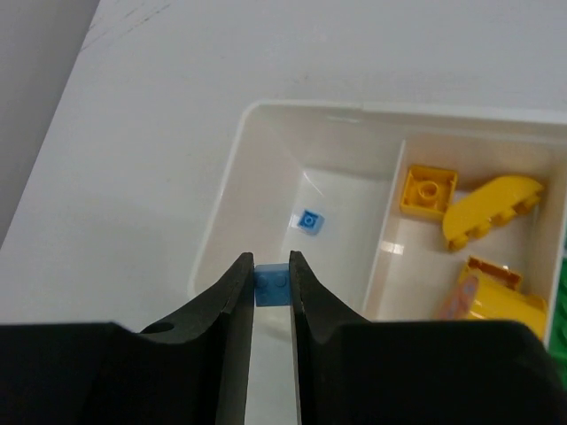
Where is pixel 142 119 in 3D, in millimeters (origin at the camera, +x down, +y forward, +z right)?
(-115, 417, -171)

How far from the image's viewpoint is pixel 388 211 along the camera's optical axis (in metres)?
0.21

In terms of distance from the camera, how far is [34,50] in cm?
53.0

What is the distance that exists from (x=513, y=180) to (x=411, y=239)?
76mm

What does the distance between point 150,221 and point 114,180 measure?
0.275 ft

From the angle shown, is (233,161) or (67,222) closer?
(233,161)

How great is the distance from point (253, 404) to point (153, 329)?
0.795 ft

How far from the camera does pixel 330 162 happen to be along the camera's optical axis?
288 mm

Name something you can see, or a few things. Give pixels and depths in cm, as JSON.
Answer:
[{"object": "small light blue lego", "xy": [272, 285], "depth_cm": 13.7}]

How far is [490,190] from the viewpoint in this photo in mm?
217

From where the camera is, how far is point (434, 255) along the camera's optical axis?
0.25m

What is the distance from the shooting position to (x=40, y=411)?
2.9cm

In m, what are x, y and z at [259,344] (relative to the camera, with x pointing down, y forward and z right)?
(0.107, 0.289, -0.022)

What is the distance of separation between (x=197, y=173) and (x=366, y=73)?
19.1cm

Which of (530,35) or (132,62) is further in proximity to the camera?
(132,62)

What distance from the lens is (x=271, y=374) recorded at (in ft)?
0.91

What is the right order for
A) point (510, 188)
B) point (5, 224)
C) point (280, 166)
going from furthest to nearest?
point (5, 224) → point (280, 166) → point (510, 188)

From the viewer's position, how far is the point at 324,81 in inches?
12.98
